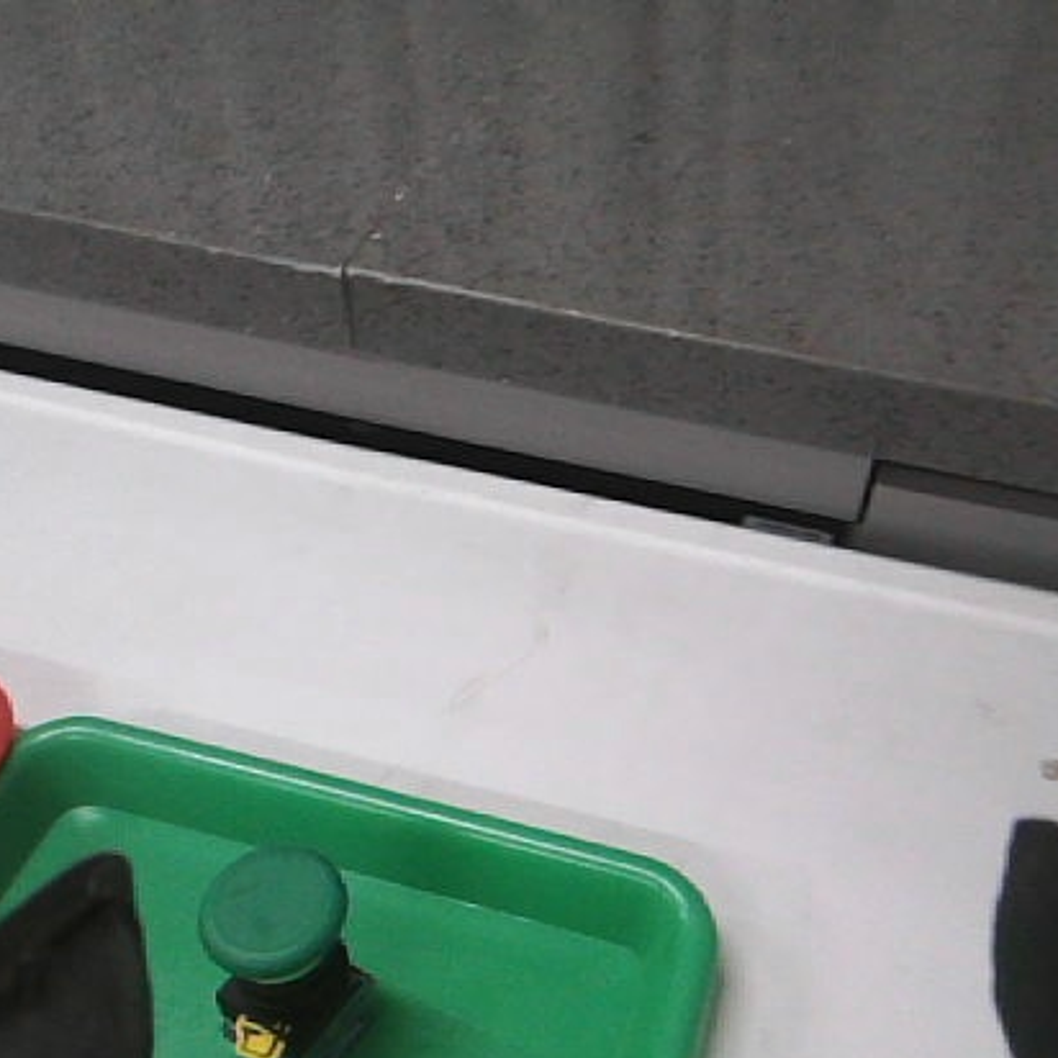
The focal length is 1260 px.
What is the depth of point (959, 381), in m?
0.468
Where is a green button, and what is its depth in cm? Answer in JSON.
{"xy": [276, 910], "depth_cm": 33.3}
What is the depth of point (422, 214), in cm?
53.9
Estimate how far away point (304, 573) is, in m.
0.528
